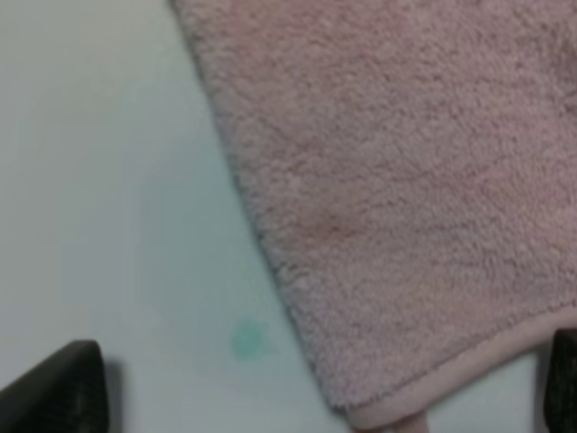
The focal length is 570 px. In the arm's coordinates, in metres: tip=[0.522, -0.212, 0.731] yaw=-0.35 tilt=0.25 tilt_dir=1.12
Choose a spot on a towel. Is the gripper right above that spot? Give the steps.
Towel: pixel (418, 143)
Going straight down, the gripper lands at: (325, 379)
Error right in the picture ~ 0.018 m
Error up in the picture ~ 0.049 m
Picture right, in the arm's axes = (cos(yaw), sin(yaw)) = (cos(-0.35), sin(-0.35)) = (0.939, -0.343)
Picture up, in the arm's axes = (-sin(yaw), cos(yaw)) = (0.343, 0.939)
Move = error right * picture right + error up * picture up = 0.018 * (0.939, -0.343) + 0.049 * (0.343, 0.939) = (0.034, 0.040) m
Target = tip + move = (0.522, -0.212) + (0.034, 0.040) = (0.556, -0.172) m
Length of the move = sqrt(0.034**2 + 0.040**2) = 0.052 m
Lined up (within 0.02 m)? 0.052 >= 0.02, so no
